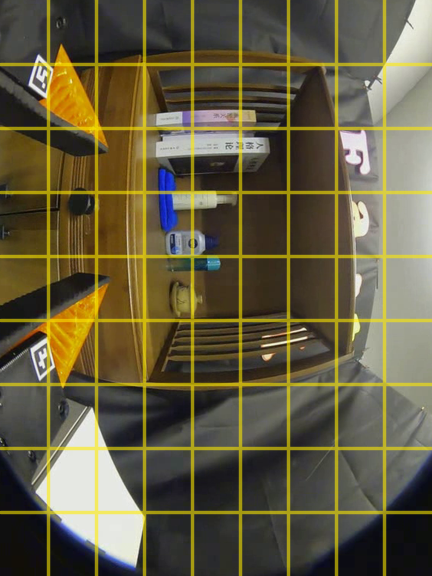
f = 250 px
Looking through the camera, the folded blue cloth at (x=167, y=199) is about 49.3 cm away.
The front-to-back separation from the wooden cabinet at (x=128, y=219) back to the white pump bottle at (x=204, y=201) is 23.9 cm.
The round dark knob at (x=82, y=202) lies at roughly 28.4 cm from the camera.
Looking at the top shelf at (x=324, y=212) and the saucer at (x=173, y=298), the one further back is the saucer.
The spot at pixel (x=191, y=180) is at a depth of 64.1 cm.
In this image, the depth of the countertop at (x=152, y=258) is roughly 44.3 cm.
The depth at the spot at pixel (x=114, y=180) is 30.4 cm.
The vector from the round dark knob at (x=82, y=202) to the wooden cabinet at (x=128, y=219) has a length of 8.1 cm.
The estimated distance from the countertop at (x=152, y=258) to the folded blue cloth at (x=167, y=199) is 14.2 cm.
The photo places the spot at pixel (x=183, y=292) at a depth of 60.9 cm.
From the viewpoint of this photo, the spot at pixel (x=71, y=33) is 39.5 cm away.
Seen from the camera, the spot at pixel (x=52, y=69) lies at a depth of 4.3 cm.
